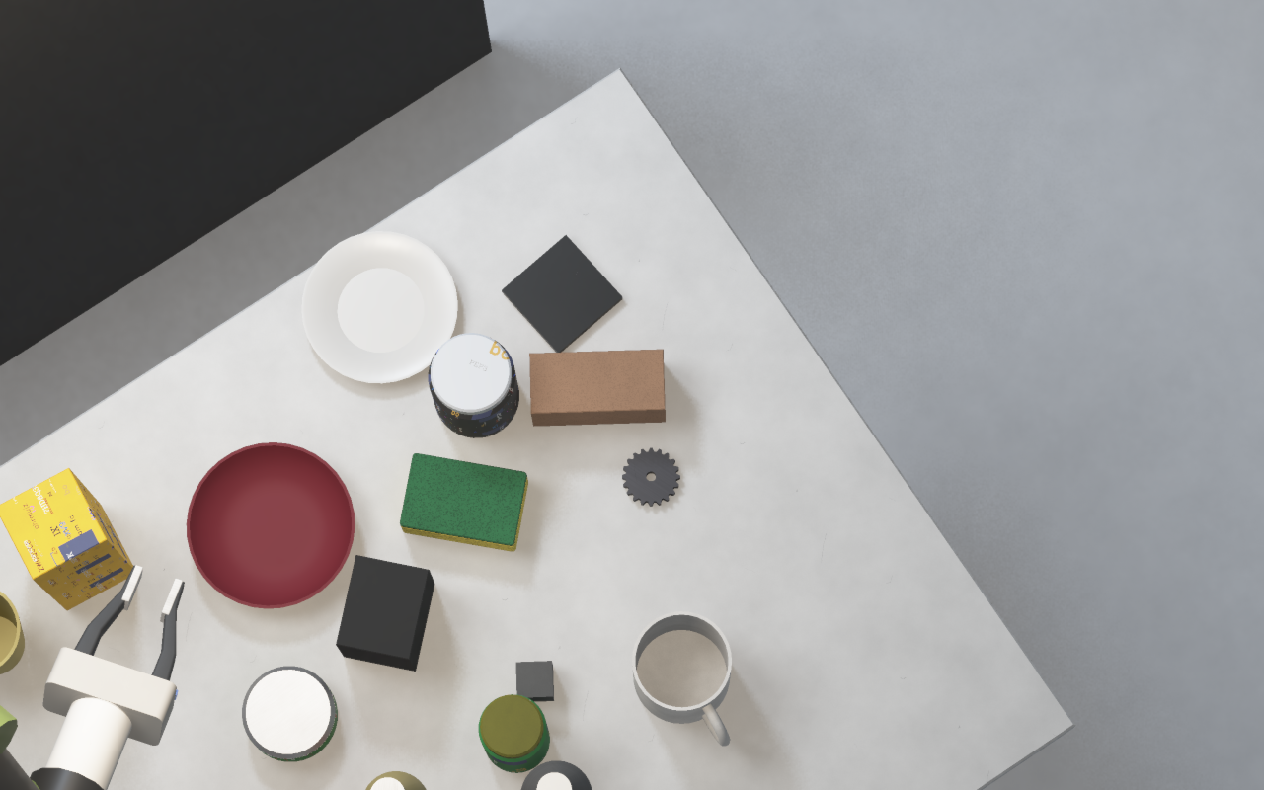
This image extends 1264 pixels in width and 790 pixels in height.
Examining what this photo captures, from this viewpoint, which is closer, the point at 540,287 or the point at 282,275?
the point at 540,287

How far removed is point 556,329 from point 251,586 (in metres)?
0.370

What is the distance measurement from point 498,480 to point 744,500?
230 millimetres

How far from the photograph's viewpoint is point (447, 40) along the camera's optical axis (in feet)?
13.883

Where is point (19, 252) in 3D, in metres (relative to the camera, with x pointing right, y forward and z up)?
(-0.657, 3.981, 0.153)

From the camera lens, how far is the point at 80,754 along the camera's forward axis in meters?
3.023

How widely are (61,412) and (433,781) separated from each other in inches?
42.27

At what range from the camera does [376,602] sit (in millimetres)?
3337

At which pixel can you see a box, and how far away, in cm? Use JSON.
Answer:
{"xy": [597, 387], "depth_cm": 339.8}

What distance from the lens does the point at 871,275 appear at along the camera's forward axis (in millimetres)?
4312

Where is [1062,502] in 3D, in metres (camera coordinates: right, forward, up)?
(0.493, 4.256, -0.123)

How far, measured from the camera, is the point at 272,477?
343.9cm

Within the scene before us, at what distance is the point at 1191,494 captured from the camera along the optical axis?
4256mm

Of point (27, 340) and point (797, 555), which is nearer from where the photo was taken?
point (797, 555)

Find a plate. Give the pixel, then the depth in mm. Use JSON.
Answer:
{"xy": [379, 306], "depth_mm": 3474}

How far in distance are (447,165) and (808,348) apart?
0.984 meters

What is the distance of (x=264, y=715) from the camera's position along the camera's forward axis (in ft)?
11.045

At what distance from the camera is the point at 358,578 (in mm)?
3342

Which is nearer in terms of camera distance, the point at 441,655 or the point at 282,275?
the point at 441,655
